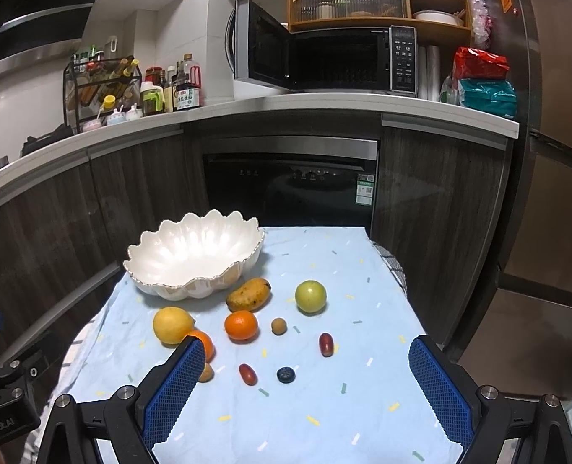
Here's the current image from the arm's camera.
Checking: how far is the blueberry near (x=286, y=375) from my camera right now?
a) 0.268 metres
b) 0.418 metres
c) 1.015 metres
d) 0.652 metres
a
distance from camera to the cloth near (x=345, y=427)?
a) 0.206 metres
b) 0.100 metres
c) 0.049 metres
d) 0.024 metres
a
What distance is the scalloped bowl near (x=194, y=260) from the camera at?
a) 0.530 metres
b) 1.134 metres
a
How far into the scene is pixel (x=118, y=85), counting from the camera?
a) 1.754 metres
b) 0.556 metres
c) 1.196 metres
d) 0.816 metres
d
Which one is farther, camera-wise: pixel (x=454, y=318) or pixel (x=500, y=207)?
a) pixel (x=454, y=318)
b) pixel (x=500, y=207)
a
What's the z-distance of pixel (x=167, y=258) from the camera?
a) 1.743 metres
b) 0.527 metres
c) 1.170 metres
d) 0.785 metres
b
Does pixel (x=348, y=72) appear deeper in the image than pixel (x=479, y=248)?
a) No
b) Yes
b
